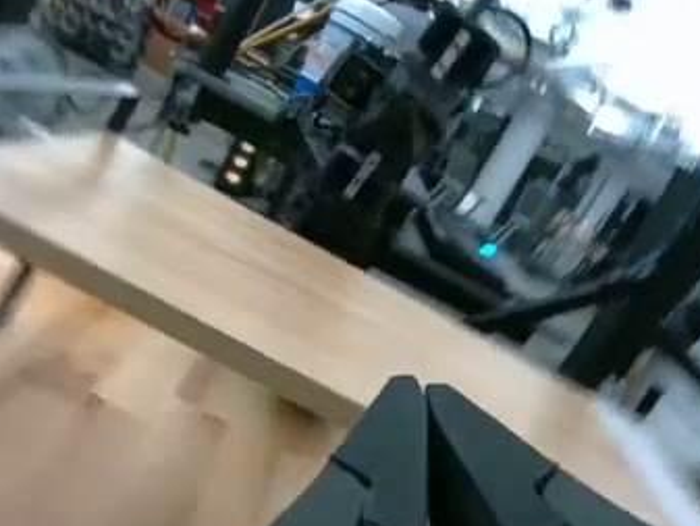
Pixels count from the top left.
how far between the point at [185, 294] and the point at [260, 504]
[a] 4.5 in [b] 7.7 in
[b]
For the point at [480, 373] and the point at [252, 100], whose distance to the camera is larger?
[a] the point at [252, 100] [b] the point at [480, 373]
[a]
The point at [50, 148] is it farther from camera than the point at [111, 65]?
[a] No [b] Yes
[a]
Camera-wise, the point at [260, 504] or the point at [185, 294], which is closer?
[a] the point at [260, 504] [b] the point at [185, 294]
[b]
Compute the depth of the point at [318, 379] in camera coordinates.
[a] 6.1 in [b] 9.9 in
[b]
